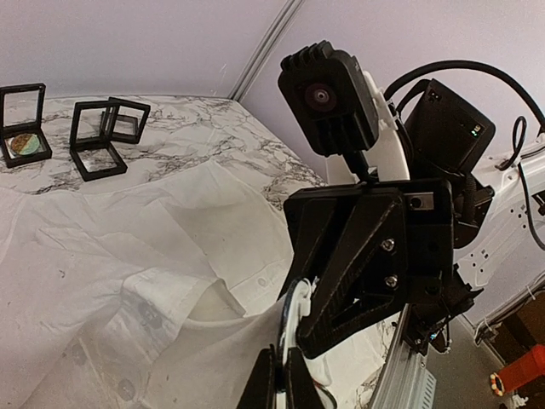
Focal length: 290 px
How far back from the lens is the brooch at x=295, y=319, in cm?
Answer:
The depth is 10.0 centimetres.
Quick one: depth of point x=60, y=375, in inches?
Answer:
Depth: 5.9 inches.
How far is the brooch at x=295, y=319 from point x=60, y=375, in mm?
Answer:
The distance is about 199 millimetres.
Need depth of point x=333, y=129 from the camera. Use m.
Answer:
I'd estimate 0.131 metres.
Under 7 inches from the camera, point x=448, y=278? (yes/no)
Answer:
yes
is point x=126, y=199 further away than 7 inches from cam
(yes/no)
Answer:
yes
